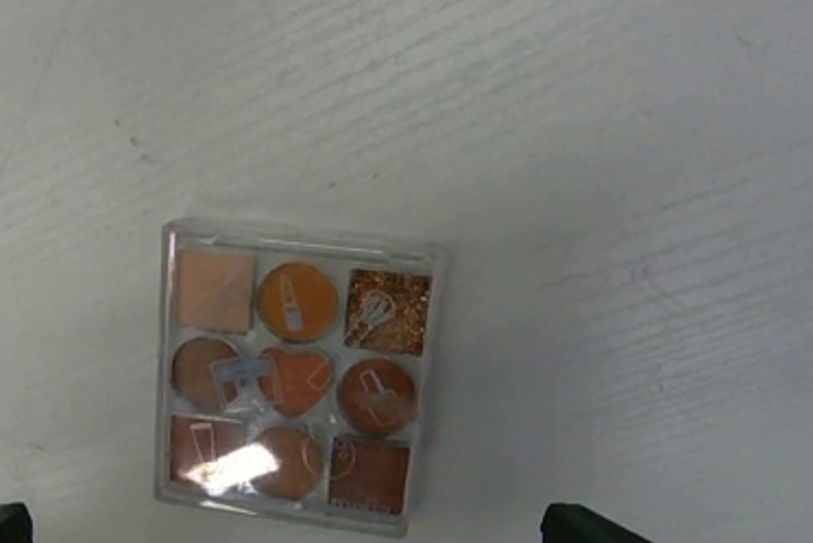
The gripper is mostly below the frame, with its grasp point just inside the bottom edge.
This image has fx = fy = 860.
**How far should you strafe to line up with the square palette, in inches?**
Right 0.1 inches.

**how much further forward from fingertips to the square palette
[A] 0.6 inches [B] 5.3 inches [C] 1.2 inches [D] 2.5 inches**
[D]

